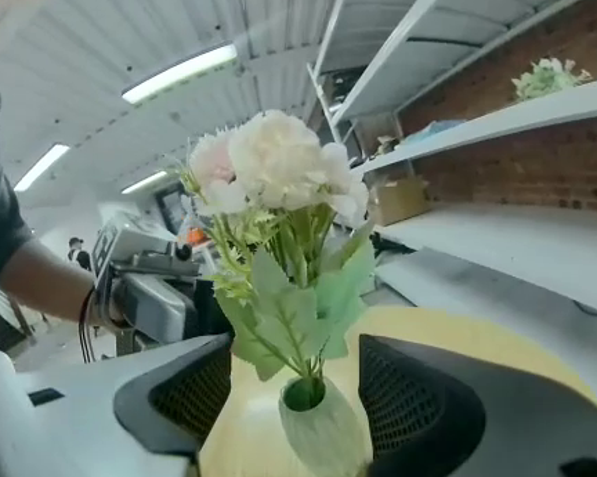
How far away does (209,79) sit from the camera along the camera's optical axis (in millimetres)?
2268

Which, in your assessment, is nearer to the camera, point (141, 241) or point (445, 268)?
point (141, 241)

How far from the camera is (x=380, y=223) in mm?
1275

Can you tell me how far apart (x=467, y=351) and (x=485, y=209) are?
1.130 meters

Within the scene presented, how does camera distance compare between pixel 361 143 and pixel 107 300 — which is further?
pixel 361 143

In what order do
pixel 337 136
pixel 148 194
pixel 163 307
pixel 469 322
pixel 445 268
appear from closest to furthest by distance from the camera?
1. pixel 163 307
2. pixel 469 322
3. pixel 445 268
4. pixel 337 136
5. pixel 148 194

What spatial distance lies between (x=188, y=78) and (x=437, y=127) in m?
2.824

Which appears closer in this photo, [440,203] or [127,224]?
[127,224]

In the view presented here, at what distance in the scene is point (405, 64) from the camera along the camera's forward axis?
0.747m

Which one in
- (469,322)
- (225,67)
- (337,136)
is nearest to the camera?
(469,322)

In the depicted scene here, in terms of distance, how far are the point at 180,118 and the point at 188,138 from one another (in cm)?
73.1

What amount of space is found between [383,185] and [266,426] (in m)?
1.240

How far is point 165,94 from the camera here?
216.9 centimetres

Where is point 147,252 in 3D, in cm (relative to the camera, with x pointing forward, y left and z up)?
(18.8, 15.6, -1.4)

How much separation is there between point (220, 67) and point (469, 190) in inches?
115.93

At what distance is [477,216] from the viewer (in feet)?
2.989

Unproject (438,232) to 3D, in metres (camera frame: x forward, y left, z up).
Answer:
(0.890, -0.663, 0.027)

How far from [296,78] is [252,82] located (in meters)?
0.760

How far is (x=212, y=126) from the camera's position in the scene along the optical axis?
3719 millimetres

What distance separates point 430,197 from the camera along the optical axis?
1554 mm

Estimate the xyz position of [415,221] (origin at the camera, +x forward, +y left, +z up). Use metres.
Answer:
(1.160, -0.696, 0.099)

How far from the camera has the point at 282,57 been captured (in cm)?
230.7

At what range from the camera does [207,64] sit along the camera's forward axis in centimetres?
154.7
